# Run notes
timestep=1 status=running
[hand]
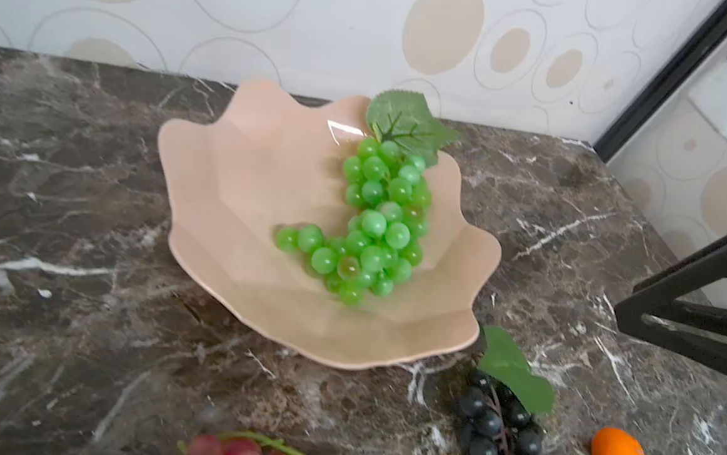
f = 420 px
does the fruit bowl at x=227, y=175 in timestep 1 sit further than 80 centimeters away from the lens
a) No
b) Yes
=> a) No
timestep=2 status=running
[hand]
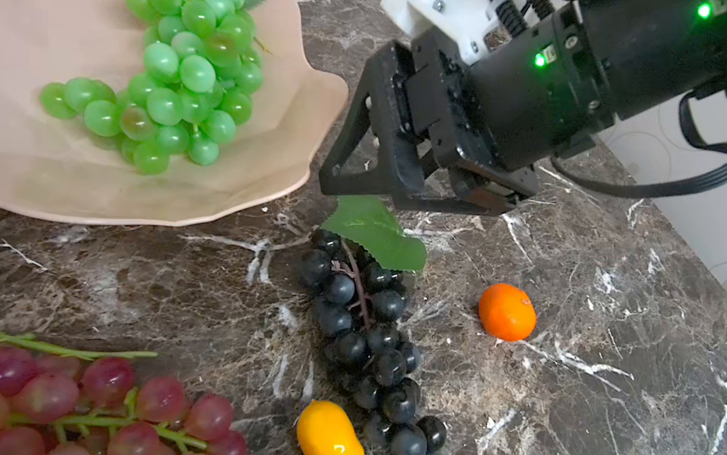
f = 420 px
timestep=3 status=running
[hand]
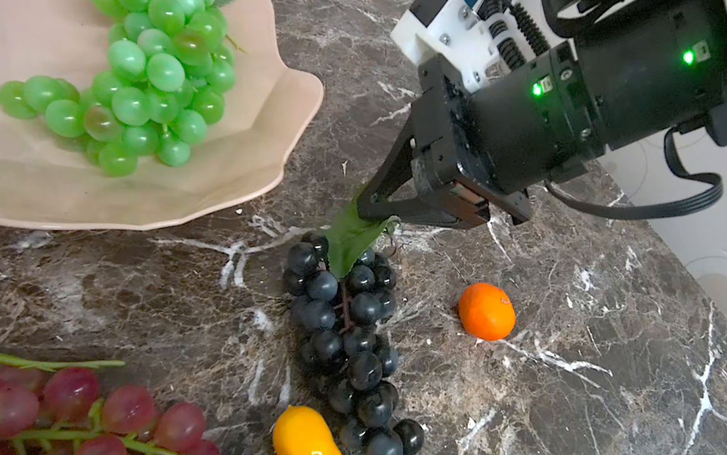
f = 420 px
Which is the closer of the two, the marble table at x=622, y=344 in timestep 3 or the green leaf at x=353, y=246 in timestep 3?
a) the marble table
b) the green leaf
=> b) the green leaf
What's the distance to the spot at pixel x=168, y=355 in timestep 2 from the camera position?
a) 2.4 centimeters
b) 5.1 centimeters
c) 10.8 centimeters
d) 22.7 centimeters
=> d) 22.7 centimeters
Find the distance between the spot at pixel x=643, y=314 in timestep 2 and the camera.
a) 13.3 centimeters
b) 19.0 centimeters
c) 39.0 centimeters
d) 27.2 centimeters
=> c) 39.0 centimeters
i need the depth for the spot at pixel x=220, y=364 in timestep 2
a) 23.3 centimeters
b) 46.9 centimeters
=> a) 23.3 centimeters
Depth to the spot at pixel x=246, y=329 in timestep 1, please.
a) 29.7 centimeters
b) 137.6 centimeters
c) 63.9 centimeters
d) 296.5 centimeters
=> a) 29.7 centimeters
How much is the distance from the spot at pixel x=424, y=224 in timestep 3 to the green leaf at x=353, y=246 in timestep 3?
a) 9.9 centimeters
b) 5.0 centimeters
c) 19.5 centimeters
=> b) 5.0 centimeters
